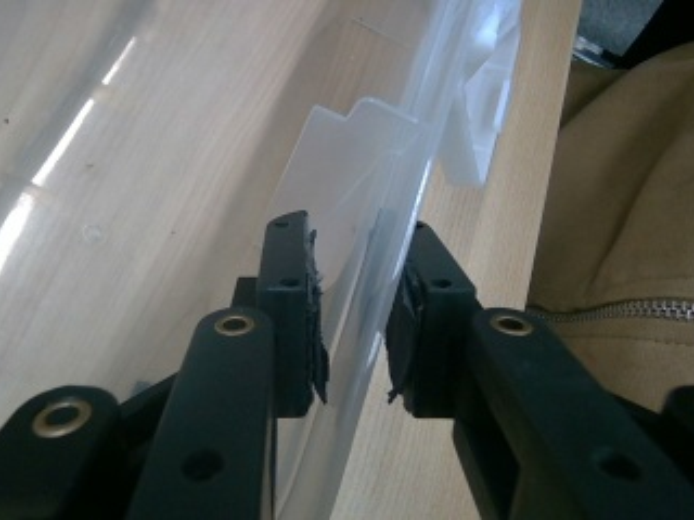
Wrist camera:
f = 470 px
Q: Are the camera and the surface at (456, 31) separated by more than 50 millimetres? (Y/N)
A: Y
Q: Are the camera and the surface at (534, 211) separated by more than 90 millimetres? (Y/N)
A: Y
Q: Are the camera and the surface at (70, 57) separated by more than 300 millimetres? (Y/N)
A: N
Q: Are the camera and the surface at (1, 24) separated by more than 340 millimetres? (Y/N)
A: N
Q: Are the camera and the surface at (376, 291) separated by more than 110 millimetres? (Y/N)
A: N
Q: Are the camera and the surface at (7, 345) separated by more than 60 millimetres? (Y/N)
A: Y
